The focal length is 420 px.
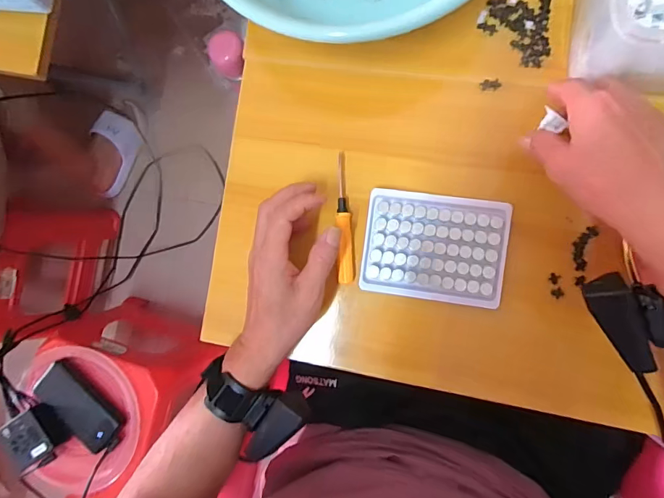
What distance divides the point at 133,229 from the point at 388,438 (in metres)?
0.73

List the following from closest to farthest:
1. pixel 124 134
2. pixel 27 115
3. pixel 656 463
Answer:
pixel 656 463, pixel 27 115, pixel 124 134

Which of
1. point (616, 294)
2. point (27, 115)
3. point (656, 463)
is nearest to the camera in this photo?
point (616, 294)

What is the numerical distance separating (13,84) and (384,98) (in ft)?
2.06

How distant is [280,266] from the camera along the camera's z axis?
0.35 meters

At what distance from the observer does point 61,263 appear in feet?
3.27

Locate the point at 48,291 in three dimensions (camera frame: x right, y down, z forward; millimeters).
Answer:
(-666, 100, 994)

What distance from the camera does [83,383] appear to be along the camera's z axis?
0.63 meters

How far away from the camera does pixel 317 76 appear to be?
420 millimetres

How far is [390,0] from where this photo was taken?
0.41 metres

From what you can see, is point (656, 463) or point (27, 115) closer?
point (656, 463)

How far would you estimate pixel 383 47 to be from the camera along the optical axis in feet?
1.36

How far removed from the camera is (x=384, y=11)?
1.312 feet

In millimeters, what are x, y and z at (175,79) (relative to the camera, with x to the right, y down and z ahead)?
(-336, -365, 909)

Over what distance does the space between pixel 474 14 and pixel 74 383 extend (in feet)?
2.33

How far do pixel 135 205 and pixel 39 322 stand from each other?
31.1 centimetres

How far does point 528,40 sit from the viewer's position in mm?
392

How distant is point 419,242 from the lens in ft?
1.30

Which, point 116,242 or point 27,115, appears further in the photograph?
point 116,242

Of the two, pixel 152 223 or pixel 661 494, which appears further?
pixel 152 223

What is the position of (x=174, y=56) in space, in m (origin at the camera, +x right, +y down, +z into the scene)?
(-0.338, -0.415, 0.908)

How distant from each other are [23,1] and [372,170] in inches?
15.57

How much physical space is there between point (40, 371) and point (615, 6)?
0.79 meters
